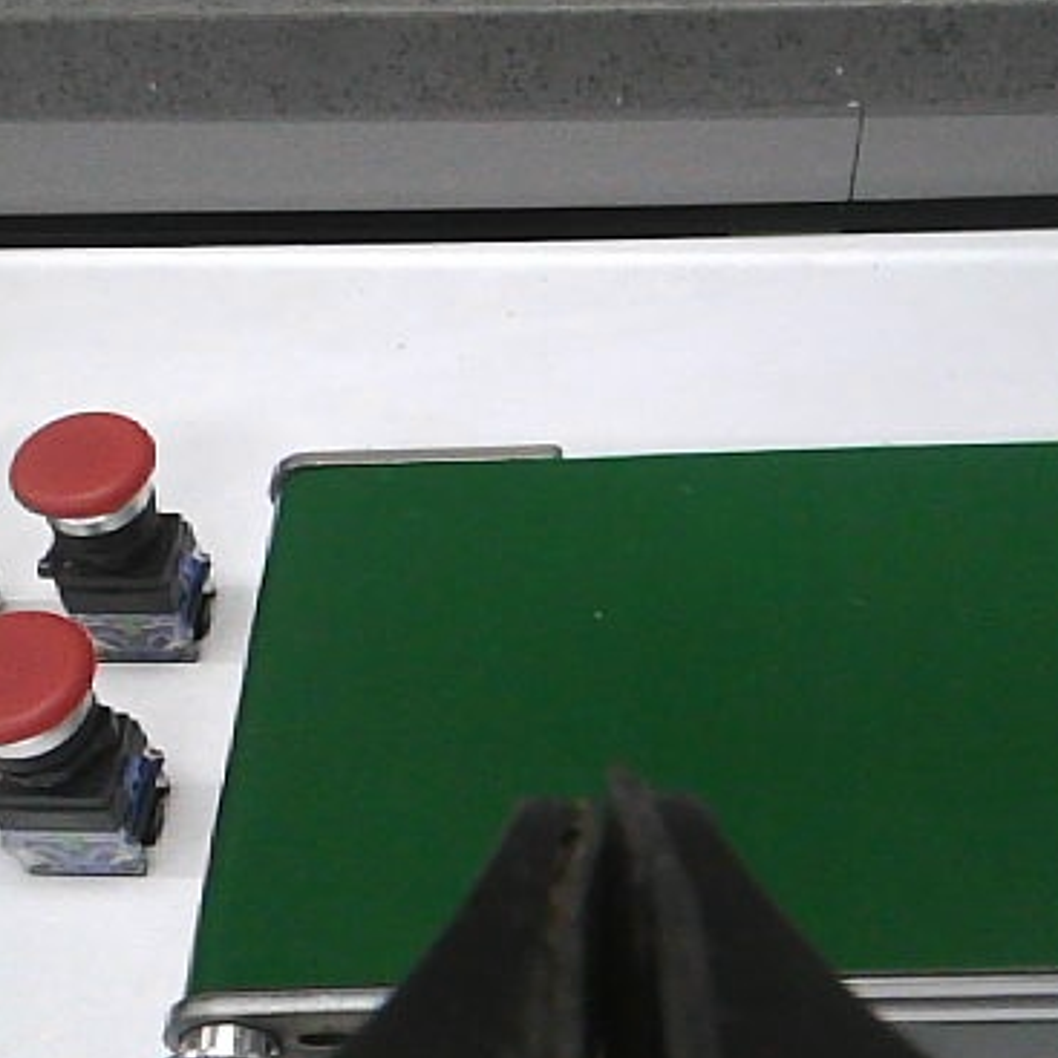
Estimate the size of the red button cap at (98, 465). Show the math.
Real span ≈ 3.7 cm
Edge pixels: (12, 465), (154, 465)
Apparent span = 154 - 12 = 142 px
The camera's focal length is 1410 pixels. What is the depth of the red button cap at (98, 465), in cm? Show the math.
Depth = focal length · real span / apparent span = 1410 · 3.7 / 142 = 36.7 cm
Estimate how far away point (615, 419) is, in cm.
49.3
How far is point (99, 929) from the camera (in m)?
0.372
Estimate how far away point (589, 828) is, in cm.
11.1
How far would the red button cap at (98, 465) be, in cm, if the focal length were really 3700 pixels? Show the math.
Depth = focal length · real span / apparent span = 3700 · 3.7 / 142 = 96.4 cm
